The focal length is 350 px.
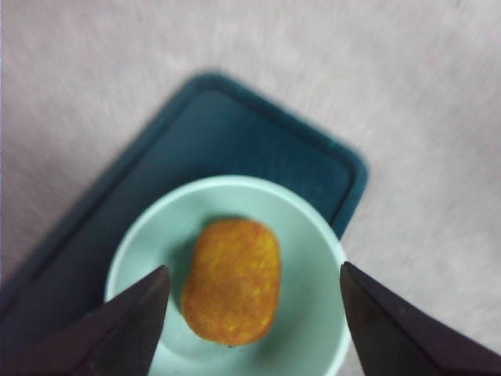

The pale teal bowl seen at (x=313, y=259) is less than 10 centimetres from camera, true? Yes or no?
No.
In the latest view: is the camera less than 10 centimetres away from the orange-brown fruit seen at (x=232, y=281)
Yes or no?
No.
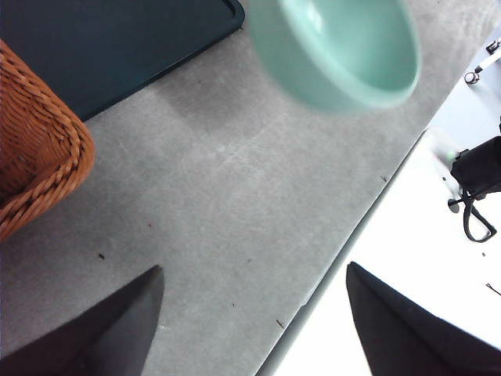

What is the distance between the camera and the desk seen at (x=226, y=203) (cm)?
Around 33.1 centimetres.
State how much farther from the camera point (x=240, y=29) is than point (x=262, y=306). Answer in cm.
Around 11.0 centimetres.
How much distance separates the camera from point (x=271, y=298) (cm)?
Around 31.6 centimetres.
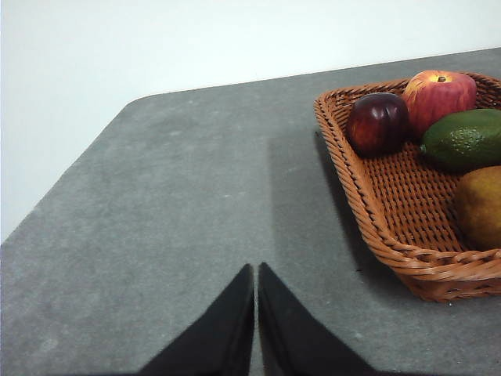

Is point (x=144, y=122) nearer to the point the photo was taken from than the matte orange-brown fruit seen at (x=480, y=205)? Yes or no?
No.
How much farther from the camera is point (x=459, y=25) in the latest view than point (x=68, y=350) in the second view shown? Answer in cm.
59.2 centimetres.
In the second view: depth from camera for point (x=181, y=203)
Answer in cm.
Around 31.4 centimetres.
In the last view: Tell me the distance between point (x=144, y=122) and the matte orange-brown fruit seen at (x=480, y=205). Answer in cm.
Around 52.0 centimetres.
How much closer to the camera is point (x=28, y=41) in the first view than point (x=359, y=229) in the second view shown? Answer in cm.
10.0 centimetres.
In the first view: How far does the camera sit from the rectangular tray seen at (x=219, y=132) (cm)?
Around 27.9 centimetres.
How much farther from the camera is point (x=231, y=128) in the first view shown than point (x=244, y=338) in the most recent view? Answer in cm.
18.5 centimetres.
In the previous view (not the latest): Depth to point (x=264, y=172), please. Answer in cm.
Around 36.1 centimetres.
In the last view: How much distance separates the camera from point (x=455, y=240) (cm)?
Around 26.4 centimetres.
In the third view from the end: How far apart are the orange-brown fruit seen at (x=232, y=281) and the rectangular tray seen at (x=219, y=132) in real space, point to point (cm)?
Around 13.0 centimetres.
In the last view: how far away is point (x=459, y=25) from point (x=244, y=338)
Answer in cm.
Around 76.7 centimetres.
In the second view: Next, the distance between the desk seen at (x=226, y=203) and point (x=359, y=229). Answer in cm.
Around 15.5 centimetres.
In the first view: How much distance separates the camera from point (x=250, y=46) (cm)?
Around 31.9 centimetres.
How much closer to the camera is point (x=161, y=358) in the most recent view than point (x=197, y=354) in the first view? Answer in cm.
14.7 centimetres.
